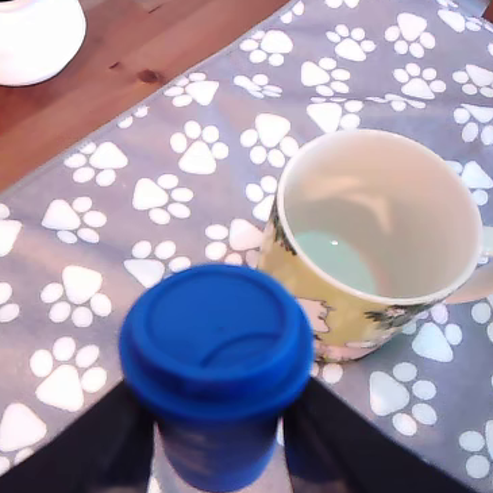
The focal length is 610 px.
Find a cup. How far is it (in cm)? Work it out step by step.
Location: (218, 338)
Endpoints: (151, 411), (308, 326)
Size in the image = √((308 − 151)² + (411 − 326)²) = 179 px
Physical size ≈ 2.9 cm
Depth = focal length × physical size / size in the image = 610 × 2.9 / 179 = 9.9 cm
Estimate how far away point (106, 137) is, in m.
0.324
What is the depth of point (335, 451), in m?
0.090
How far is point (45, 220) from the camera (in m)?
0.293
